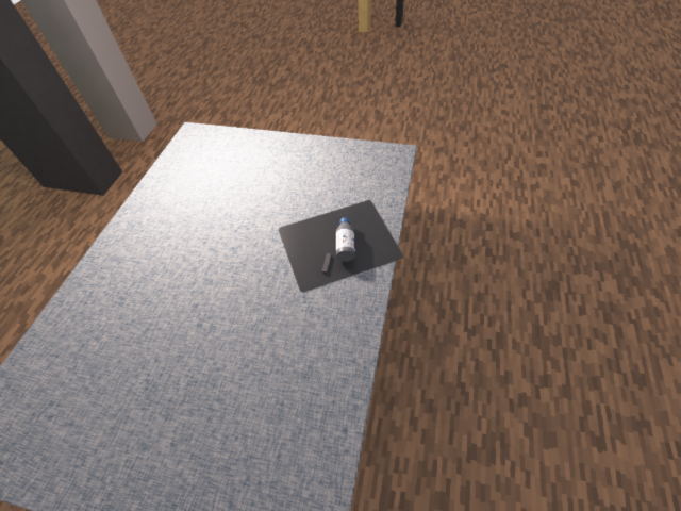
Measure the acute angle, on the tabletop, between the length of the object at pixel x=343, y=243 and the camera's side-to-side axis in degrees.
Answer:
90°
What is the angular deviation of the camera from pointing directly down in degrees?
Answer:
37°
